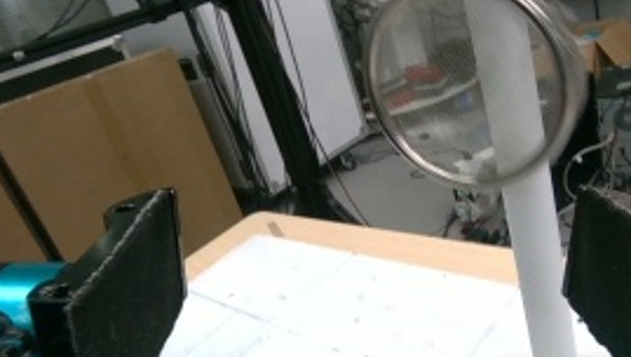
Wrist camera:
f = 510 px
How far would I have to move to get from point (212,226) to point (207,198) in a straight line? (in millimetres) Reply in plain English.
The distance is about 124 millimetres.

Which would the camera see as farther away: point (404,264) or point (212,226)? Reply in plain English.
Point (212,226) is the more distant one.

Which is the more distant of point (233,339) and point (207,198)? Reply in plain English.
My answer is point (207,198).

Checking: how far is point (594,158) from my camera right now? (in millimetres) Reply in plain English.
1541 millimetres from the camera.

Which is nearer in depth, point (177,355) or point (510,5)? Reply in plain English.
Point (510,5) is the nearer one.

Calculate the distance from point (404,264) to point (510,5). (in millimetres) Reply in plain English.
About 412 millimetres.

